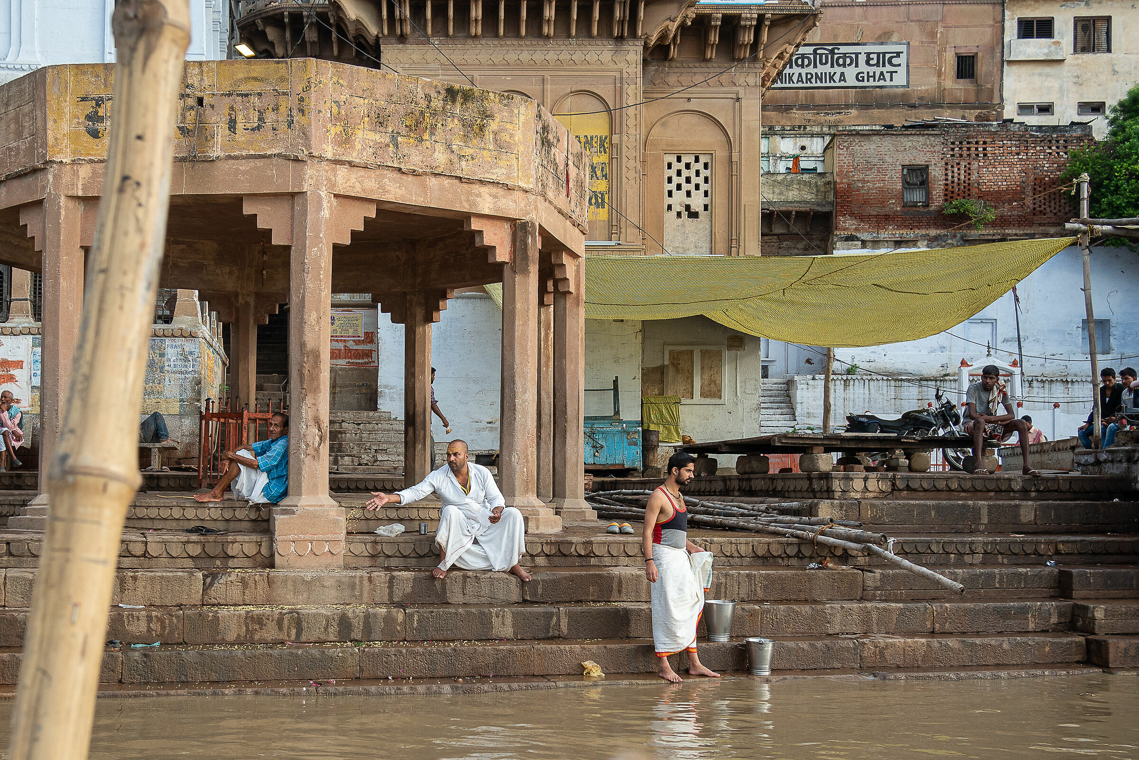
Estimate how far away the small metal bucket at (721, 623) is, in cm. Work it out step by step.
Edges: (719, 599), (719, 641)
Physical span ≈ 29.6 cm
Span in pixels = 641 - 599 = 42 px
Focal length ≈ 1160 px
Depth = focal length * physical span / span in pixels = 1160 * 29.6 / 42 = 817.5 cm
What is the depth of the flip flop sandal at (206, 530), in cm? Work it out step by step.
Edges: (186, 528), (227, 532)
Physical span ≈ 32.1 cm
Span in pixels = sqrt((227 - 186)^2 + (532 - 528)^2) = 41 px
Depth = focal length * physical span / span in pixels = 1160 * 32.1 / 41 = 908.2 cm
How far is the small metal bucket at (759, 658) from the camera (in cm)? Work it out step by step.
Edges: (759, 637), (759, 675)
Physical span ≈ 25.8 cm
Span in pixels = 675 - 637 = 38 px
Depth = focal length * physical span / span in pixels = 1160 * 25.8 / 38 = 787.6 cm
